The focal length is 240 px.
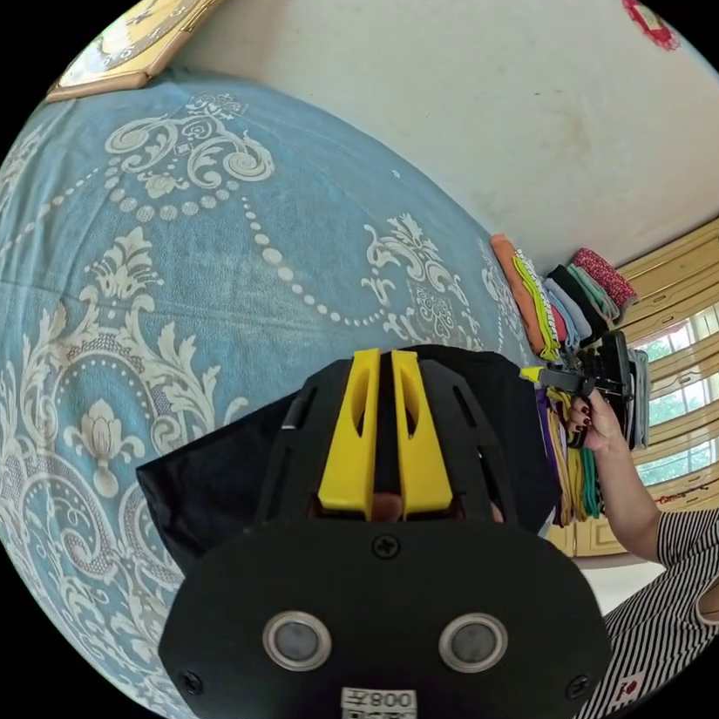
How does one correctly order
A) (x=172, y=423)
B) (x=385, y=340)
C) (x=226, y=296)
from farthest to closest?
(x=385, y=340), (x=226, y=296), (x=172, y=423)

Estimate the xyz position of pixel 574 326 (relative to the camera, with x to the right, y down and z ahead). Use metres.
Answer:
(0.992, -0.159, 0.848)

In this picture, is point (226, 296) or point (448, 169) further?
point (448, 169)

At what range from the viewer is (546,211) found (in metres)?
0.69

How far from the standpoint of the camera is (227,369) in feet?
0.59

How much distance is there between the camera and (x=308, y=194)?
0.937 ft

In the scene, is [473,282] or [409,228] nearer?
[409,228]

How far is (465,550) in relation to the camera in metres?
0.04

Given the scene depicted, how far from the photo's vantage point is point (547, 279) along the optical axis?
36.53 inches

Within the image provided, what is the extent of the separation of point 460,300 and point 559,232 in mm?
910

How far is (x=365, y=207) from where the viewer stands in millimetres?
351

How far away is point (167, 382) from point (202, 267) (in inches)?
4.07

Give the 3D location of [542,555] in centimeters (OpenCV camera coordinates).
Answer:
(4.3, 4.8, 3.7)

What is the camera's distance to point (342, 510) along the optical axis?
0.203 feet

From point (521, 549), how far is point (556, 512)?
74.5cm

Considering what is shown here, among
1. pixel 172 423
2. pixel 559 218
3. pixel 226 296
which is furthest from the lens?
pixel 559 218

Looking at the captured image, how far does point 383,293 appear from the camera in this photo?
1.031ft

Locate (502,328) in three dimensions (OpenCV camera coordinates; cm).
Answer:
(35.8, -8.0, 54.5)

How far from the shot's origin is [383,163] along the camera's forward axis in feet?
1.46

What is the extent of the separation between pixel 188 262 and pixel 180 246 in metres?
0.02

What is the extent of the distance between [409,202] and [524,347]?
514 mm

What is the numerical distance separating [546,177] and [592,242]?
63.0cm

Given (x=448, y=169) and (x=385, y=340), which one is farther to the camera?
(x=448, y=169)
